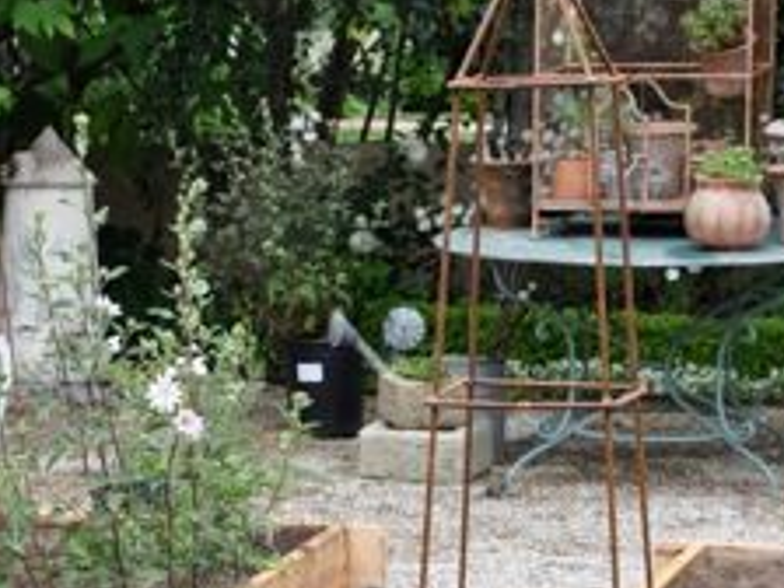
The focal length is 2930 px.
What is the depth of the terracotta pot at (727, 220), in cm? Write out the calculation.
Edges: (683, 216), (771, 216)
True size ≈ 24.3 cm
Size in the image = 771 - 683 = 88 px
Depth = focal length × true size / size in the image = 2930 × 24.3 / 88 = 809.1 cm
